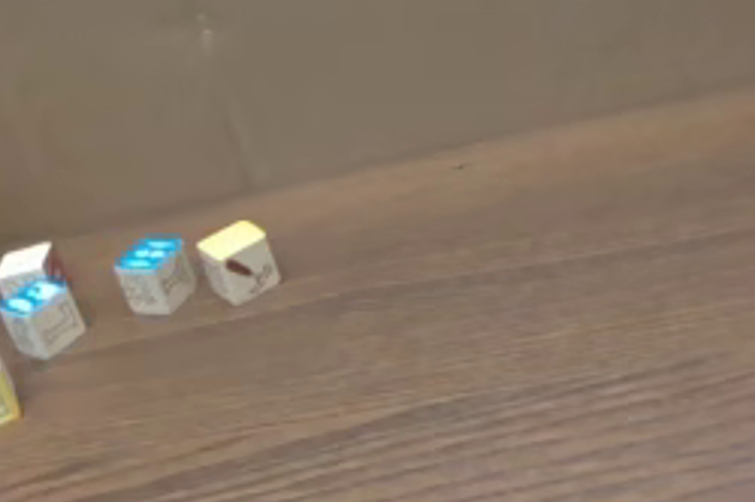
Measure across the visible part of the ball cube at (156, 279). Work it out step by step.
True size ≈ 4.3 cm
Edge pixels: (142, 239), (169, 313)
Size in the image = √((169 - 142)² + (313 - 239)²) = 79 px
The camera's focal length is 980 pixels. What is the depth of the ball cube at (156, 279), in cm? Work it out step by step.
Distance from the camera = focal length × true size / size in the image = 980 × 4.3 / 79 = 53.3 cm
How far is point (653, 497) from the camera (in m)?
0.33
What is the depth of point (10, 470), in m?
0.45
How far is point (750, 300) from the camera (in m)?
0.41
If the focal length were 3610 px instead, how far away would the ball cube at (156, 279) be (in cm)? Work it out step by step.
Distance from the camera = focal length × true size / size in the image = 3610 × 4.3 / 79 = 196.5 cm
